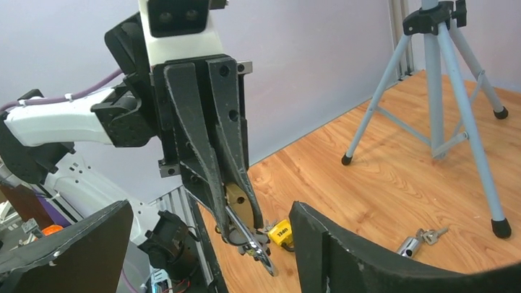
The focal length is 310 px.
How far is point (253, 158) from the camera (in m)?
0.92
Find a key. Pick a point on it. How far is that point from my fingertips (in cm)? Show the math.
Where the fingertips would meet: at (206, 209), depth: about 14.9 cm
Key: at (432, 234), depth: about 47.9 cm
Ahead = object depth - fingertip depth = 47.9 - 14.9 = 33.0 cm
Right of the fingertips: about 33.8 cm
Down from the fingertips: about 8.1 cm
Total distance = sqrt(ahead^2 + right^2 + down^2) = sqrt(33.0^2 + 33.8^2 + 8.1^2) = 47.9 cm
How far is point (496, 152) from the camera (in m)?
0.55
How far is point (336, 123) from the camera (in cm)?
81.6
